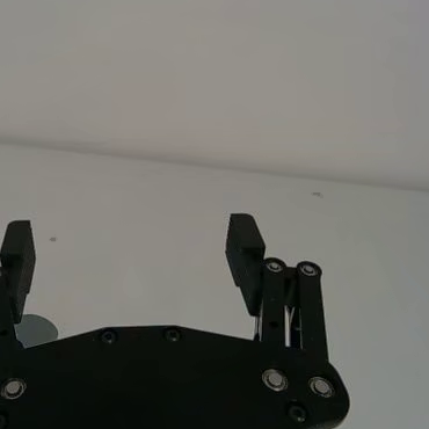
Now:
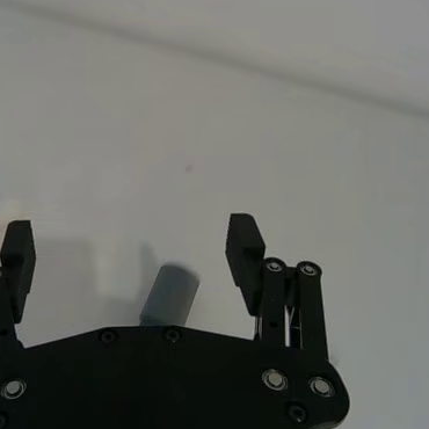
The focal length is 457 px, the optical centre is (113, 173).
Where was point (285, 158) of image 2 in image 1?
[171, 187]
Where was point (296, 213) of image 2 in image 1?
[182, 232]
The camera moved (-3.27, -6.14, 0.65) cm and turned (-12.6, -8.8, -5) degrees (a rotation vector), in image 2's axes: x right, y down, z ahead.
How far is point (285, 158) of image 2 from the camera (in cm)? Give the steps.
Same point in image 1: (171, 187)
Lens distortion: small
Corrected for the turn = (171, 187) rotated by (12.6, 8.8, 5) degrees = (249, 93)
Disparity in y = 93 - 158 = -65 px
Pixels from centre = 93 - 173 = -80 px
Depth = (focal length * move down - pixels from centre * move ahead) / disparity = (457 * (-6.14) - (-80) * 0.65) / (-65) = (-2805.98 - (-52)) / (-65) = -2753.98 / (-65) = 42.4 cm
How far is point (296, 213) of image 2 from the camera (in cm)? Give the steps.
Same point in image 1: (182, 232)
Lens distortion: small
Corrected for the turn = (182, 232) rotated by (12.6, 8.8, 5) degrees = (254, 140)
Disparity in y = 140 - 213 = -73 px
Pixels from centre = 140 - 173 = -33 px
Depth = (focal length * move down - pixels from centre * move ahead) / disparity = (457 * (-6.14) - (-33) * 0.65) / (-73) = (-2805.98 - (-21.45)) / (-73) = -2784.53 / (-73) = 38.1 cm
